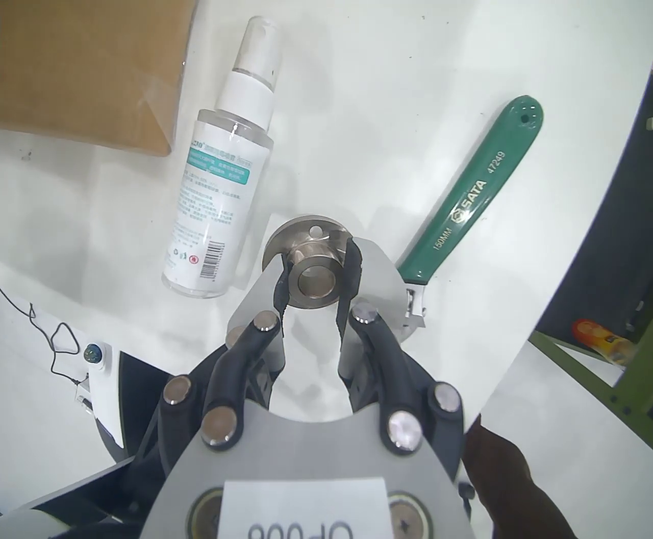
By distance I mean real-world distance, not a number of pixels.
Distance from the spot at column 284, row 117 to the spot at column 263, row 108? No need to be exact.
2 cm
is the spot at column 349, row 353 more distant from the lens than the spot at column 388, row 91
No
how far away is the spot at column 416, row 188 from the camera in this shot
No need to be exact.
13 cm
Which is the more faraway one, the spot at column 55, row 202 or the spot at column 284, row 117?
The spot at column 55, row 202
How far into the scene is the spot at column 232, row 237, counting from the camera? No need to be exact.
13 cm
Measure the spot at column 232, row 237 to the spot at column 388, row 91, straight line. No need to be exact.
11 cm
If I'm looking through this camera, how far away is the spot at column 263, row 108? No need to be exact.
12 cm
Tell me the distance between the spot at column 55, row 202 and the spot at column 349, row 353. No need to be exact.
25 cm
